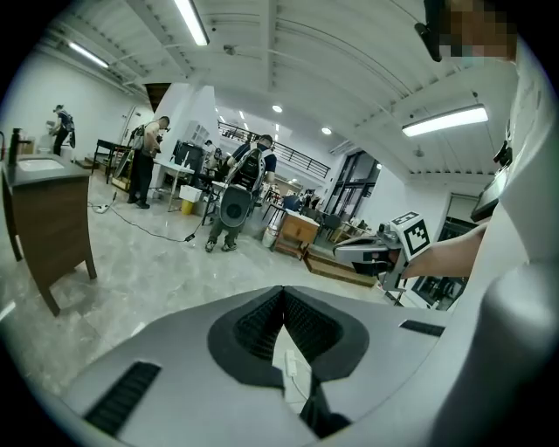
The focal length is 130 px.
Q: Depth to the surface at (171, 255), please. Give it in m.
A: around 1.13 meters
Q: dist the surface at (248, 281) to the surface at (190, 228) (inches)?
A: around 49 inches
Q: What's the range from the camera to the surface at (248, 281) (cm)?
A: around 134 centimeters
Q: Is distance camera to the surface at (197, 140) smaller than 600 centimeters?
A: yes
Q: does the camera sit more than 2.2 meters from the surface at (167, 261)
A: no
